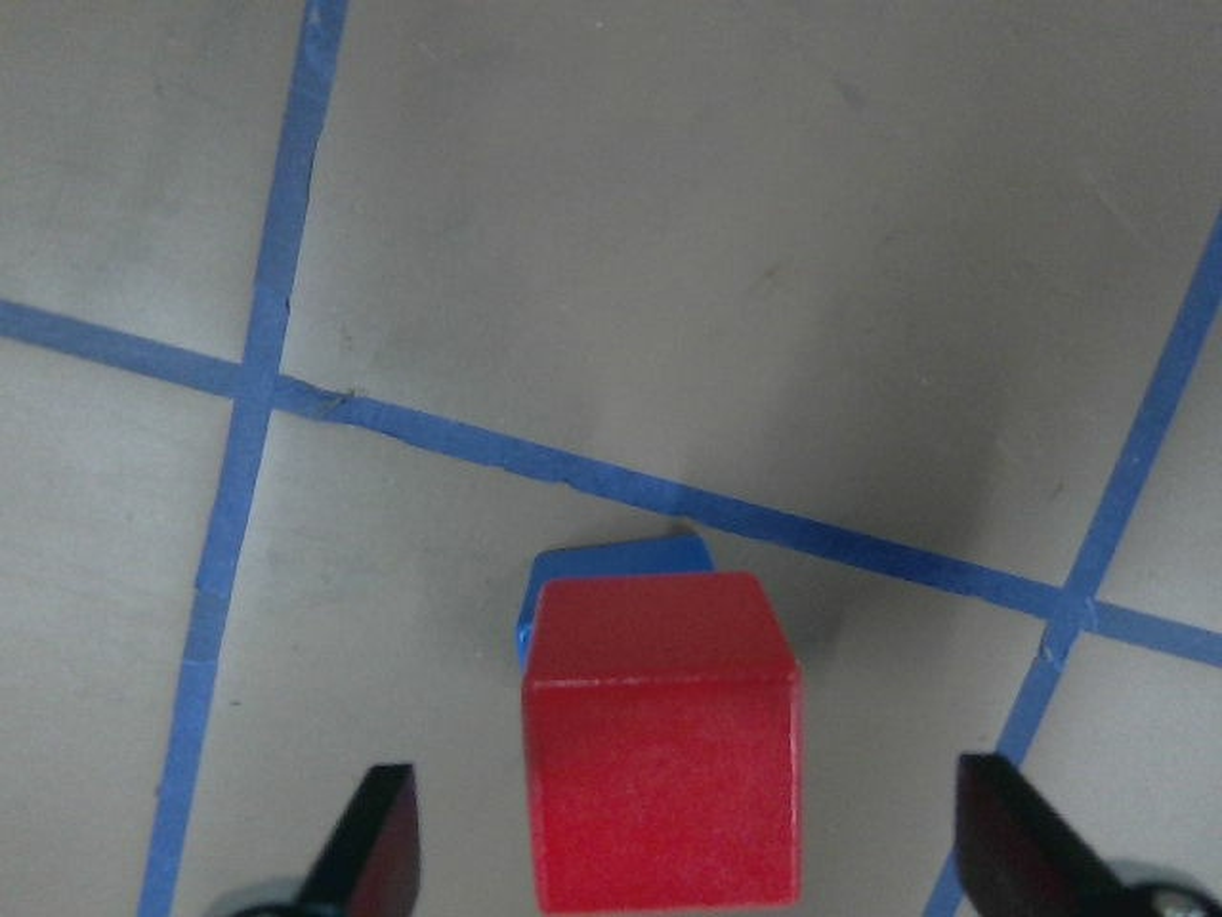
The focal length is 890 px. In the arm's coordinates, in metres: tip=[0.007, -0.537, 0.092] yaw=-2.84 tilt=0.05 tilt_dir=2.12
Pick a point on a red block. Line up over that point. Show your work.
Red block: at (663, 682)
Going straight down, the gripper lands at: (680, 778)
Offset right in the image ≈ -0.003 m
Offset up in the image ≈ 0.018 m
Image right, in the arm's axes = (cos(yaw), sin(yaw)) = (cos(-2.84), sin(-2.84)) = (-0.955, -0.297)
Image up, in the arm's axes = (-sin(yaw), cos(yaw)) = (0.297, -0.955)
Move = offset right × image right + offset up × image up = -0.003 × (-0.955, -0.297) + 0.018 × (0.297, -0.955) = (0.008, -0.016) m
Target = tip + move = (0.007, -0.537) + (0.008, -0.016) = (0.015, -0.553) m
Length of the move = √(0.008² + (-0.016)²) = 0.018 m
Lined up before the move (within 0.02 m)? 0.018 < 0.02, so yes
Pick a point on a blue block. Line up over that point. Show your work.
Blue block: at (659, 554)
Going straight down, the gripper lands at: (680, 778)
Offset right in the image ≈ 0.002 m
Offset up in the image ≈ 0.018 m
Image right, in the arm's axes = (cos(yaw), sin(yaw)) = (cos(-2.84), sin(-2.84)) = (-0.955, -0.297)
Image up, in the arm's axes = (-sin(yaw), cos(yaw)) = (0.297, -0.955)
Move = offset right × image right + offset up × image up = 0.002 × (-0.955, -0.297) + 0.018 × (0.297, -0.955) = (0.003, -0.018) m
Target = tip + move = (0.007, -0.537) + (0.003, -0.018) = (0.010, -0.555) m
Length of the move = √(0.003² + (-0.018)²) = 0.018 m
Lined up before the move (within 0.02 m)? 0.018 < 0.02, so yes
